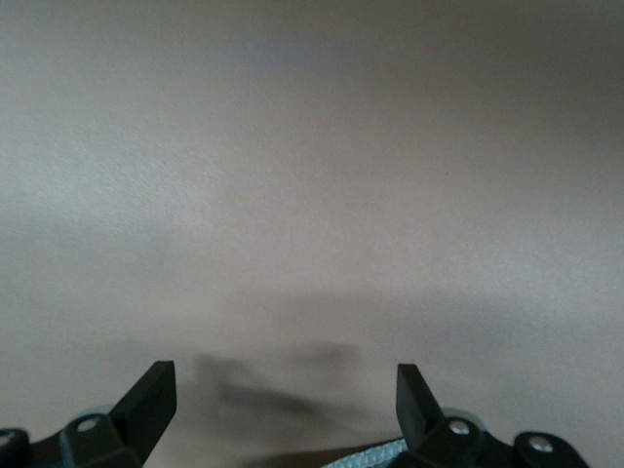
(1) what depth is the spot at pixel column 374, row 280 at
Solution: 17.7 cm
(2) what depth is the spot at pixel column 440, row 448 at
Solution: 9.7 cm
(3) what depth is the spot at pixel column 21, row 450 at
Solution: 10.0 cm
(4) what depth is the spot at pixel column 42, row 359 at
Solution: 16.9 cm
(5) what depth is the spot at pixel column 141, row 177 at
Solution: 17.5 cm
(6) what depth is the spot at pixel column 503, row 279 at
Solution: 17.9 cm
